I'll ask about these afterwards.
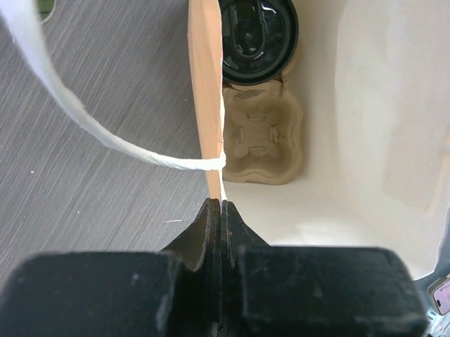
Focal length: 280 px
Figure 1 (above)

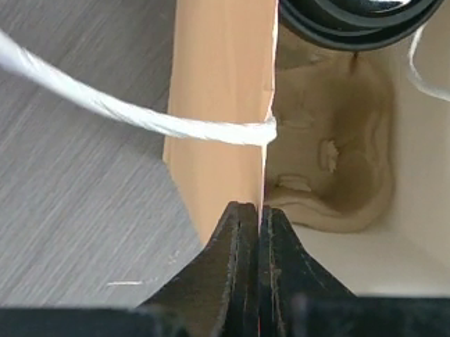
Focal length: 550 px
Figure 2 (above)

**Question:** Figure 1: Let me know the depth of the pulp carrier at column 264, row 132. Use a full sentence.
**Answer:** As far as I can tell, the pulp carrier at column 264, row 132 is 342 mm from the camera.

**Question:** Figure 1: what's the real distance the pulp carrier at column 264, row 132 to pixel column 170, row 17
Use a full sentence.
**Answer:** Pixel column 170, row 17 lies at a distance from the pulp carrier at column 264, row 132 of about 182 mm.

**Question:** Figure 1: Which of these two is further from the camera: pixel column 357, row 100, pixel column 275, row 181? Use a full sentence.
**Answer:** Between pixel column 275, row 181 and pixel column 357, row 100, the one that lies farther from the camera is pixel column 275, row 181.

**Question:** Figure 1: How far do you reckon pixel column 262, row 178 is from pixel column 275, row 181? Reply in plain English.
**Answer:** Straight-line distance, pixel column 262, row 178 to pixel column 275, row 181: 16 mm.

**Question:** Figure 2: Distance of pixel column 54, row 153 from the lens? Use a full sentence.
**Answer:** From where the picture was taken, pixel column 54, row 153 is about 366 mm away.

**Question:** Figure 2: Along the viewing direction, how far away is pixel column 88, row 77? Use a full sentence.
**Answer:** Pixel column 88, row 77 is at a depth of 361 mm.

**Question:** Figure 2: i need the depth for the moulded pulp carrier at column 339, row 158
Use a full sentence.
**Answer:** The distance from the camera to the moulded pulp carrier at column 339, row 158 is 347 mm.

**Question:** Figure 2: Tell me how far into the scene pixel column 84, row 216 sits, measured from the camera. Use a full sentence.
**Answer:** Pixel column 84, row 216 has a depth from the camera of 380 mm.

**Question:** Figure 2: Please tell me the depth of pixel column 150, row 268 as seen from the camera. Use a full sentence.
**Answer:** From where the picture was taken, pixel column 150, row 268 is about 400 mm away.

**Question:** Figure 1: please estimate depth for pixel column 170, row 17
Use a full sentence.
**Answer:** The distance from the camera to pixel column 170, row 17 comes out to 334 mm.

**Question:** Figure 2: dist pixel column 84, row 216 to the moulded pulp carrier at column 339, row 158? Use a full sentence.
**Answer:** distance from pixel column 84, row 216 to the moulded pulp carrier at column 339, row 158 is roughly 177 mm

